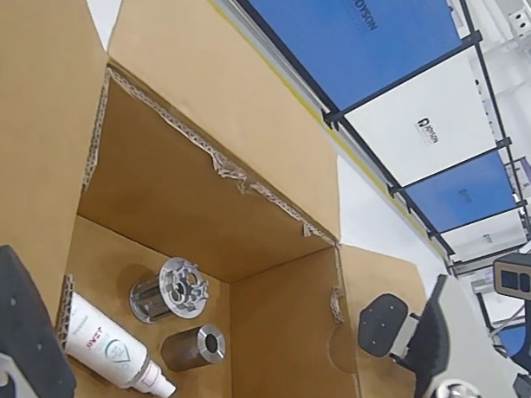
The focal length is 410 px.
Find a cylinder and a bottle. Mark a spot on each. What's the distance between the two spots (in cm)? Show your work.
Cylinder: at (192, 348), depth ≈ 38.1 cm
Bottle: at (100, 342), depth ≈ 31.5 cm
Difference in the image plane ≈ 6.8 cm
Depth difference = 38.1 − 31.5 = 6.6 cm
Distance = √(difference in the image plane² + depth difference²) = √(6.8² + 6.6²) = 9.5 cm
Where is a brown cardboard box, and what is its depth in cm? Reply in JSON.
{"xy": [126, 144], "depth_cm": 29.8}
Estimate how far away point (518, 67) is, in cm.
533.4
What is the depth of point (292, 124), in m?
0.406
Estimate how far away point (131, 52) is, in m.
0.256
